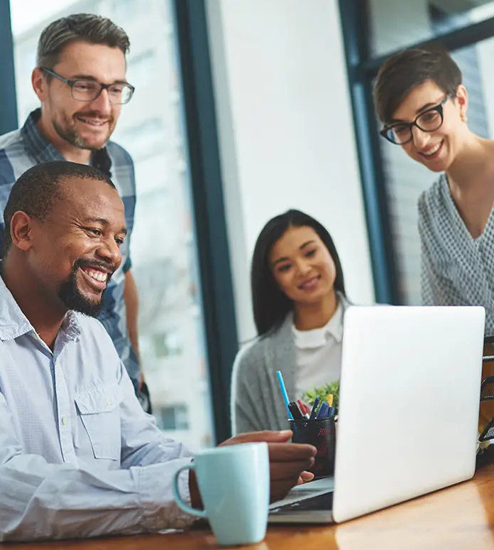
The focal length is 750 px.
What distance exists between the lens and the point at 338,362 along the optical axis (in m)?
2.21

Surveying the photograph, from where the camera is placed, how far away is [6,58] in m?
2.04

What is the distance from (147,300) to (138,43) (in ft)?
2.85

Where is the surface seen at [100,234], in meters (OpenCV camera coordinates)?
(-0.30, -0.08, 1.52)

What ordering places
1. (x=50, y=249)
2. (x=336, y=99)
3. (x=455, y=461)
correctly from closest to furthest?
(x=455, y=461) < (x=50, y=249) < (x=336, y=99)

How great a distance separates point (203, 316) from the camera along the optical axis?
8.94 feet

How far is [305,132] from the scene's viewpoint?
3.04 meters

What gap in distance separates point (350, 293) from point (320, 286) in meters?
0.77

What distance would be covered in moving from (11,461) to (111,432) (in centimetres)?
35

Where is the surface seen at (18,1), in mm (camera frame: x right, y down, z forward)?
(-655, -783, 2147)

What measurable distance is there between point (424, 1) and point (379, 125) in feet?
1.68

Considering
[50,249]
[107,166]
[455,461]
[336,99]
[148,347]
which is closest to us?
[455,461]

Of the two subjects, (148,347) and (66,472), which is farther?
(148,347)

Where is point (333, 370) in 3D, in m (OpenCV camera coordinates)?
(0.26, 0.28, 2.22)

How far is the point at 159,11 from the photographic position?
2.74 meters

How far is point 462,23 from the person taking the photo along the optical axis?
2890 mm

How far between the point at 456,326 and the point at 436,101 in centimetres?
125

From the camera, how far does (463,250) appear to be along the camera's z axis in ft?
7.03

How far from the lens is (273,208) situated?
286 centimetres

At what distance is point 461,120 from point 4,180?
4.37ft

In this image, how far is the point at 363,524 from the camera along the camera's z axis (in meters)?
0.93

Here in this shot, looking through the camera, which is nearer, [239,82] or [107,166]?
[107,166]

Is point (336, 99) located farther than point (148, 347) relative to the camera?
Yes
